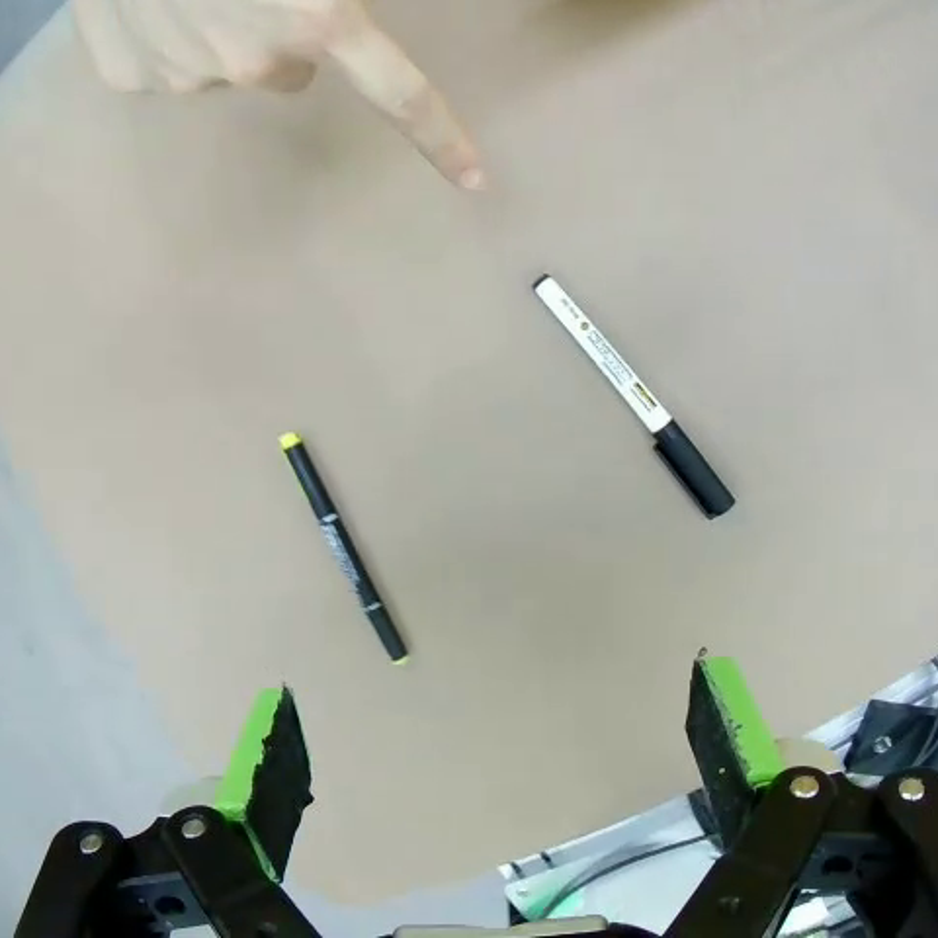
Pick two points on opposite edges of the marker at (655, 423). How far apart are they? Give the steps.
Physical size: about 13.7 cm
Edges: (541, 277), (724, 511)
Size in the image = sqrt((724 - 541)^2 + (511 - 277)^2) = 297 px
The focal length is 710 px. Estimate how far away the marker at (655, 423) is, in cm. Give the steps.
Distance from the camera = focal length * physical size / size in the image = 710 * 13.7 / 297 = 32.8 cm
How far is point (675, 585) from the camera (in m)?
0.330
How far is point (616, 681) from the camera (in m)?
0.346
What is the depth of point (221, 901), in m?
0.079
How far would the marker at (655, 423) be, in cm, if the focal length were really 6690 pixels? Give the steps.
Distance from the camera = focal length * physical size / size in the image = 6690 * 13.7 / 297 = 308.6 cm
